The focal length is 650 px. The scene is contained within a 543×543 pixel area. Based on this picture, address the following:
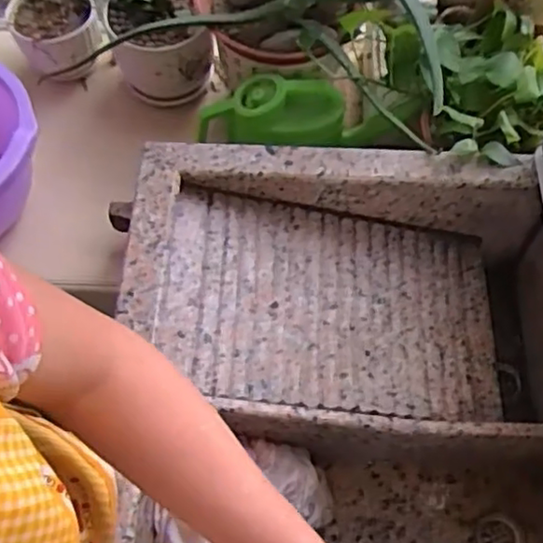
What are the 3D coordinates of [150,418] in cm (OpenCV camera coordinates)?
(-7.5, 9.2, 40.8)

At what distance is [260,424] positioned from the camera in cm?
69.9

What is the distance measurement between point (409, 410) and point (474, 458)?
15.4cm

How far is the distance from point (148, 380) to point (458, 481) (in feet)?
1.794

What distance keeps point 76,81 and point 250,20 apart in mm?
360

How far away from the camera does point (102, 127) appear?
112.8cm

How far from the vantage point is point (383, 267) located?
822 mm

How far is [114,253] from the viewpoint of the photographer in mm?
985

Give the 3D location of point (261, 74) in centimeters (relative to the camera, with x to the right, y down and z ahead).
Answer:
(-1.4, -28.5, 96.1)

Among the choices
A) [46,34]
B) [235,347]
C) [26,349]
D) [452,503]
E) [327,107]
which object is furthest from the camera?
[46,34]

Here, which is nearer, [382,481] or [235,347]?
[235,347]

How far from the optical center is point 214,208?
80.1cm

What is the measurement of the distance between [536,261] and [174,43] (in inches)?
24.49

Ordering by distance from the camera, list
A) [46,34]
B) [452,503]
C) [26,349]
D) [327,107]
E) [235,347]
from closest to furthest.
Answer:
[26,349]
[235,347]
[452,503]
[327,107]
[46,34]

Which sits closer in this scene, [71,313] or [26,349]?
[26,349]

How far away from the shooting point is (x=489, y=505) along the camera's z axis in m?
0.800

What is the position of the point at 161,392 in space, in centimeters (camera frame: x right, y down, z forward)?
(-6.9, 7.6, 41.3)

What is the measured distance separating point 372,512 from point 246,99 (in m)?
0.581

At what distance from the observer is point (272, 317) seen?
0.750 meters

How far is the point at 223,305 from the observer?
0.742m

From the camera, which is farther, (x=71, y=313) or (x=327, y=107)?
(x=327, y=107)

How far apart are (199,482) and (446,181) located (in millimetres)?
498

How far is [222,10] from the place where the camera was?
39.76 inches
